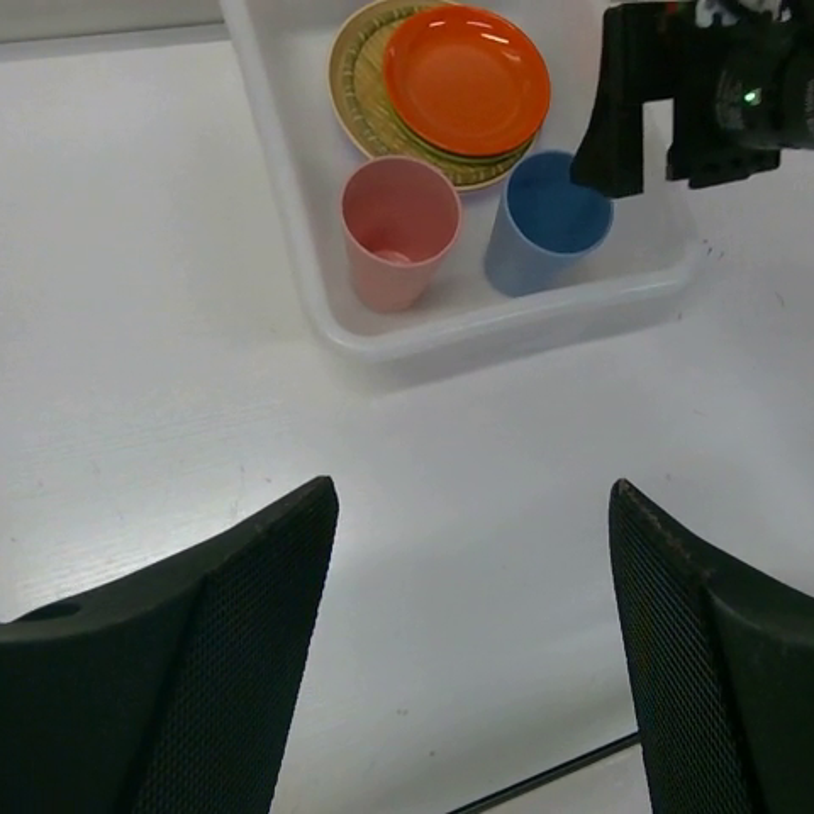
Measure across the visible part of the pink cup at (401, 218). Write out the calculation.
Physical size ≈ 12.3 cm
Edges: (401, 156), (401, 309)
Size in pixels = 309 - 156 = 153 px
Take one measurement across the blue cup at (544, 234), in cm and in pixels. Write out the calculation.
Physical size ≈ 8.2 cm
Edges: (505, 188), (571, 266)
Size in pixels = sqrt((571 - 505)^2 + (266 - 188)^2) = 102 px
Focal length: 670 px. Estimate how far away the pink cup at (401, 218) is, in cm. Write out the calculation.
Depth = focal length * physical size / size in pixels = 670 * 12.3 / 153 = 53.9 cm
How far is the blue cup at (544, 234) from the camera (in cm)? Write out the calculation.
Depth = focal length * physical size / size in pixels = 670 * 8.2 / 102 = 53.9 cm
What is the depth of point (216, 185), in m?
0.578
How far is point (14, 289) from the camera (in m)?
0.525
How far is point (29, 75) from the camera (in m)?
0.561
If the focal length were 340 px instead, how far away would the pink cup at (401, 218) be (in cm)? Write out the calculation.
Depth = focal length * physical size / size in pixels = 340 * 12.3 / 153 = 27.3 cm
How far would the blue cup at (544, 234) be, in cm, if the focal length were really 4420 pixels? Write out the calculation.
Depth = focal length * physical size / size in pixels = 4420 * 8.2 / 102 = 355.3 cm
